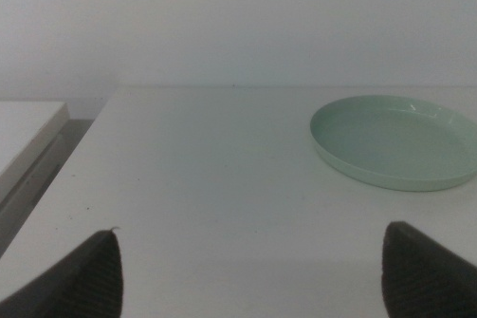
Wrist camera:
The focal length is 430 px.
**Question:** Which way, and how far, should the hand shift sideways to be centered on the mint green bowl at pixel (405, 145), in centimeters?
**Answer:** I'd say 18.0 centimetres right.

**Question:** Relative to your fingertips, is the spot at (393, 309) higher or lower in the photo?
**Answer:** In the photo, the spot at (393, 309) appears lower than the fingertips.

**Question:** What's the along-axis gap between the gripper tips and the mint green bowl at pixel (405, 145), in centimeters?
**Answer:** 34.1 centimetres along the approach axis.

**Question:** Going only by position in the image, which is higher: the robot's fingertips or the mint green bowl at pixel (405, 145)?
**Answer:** In the image, the mint green bowl at pixel (405, 145) appears higher than the robot's fingertips.

